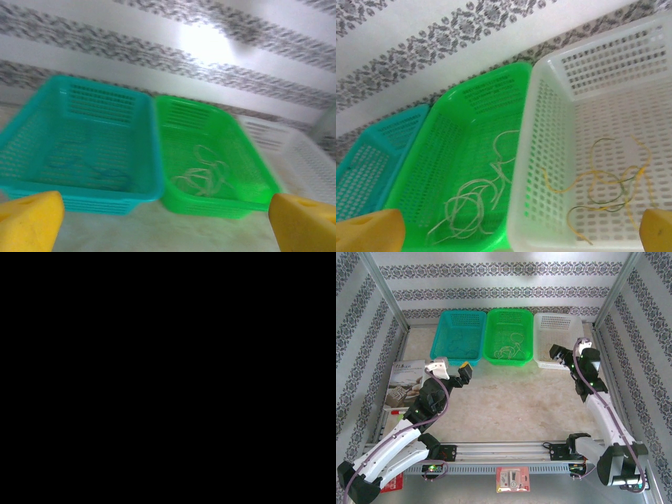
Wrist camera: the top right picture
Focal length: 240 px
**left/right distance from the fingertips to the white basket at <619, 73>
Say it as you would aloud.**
Right: one hundred seventy-six millimetres

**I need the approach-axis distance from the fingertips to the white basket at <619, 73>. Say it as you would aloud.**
Three hundred sixty-two millimetres

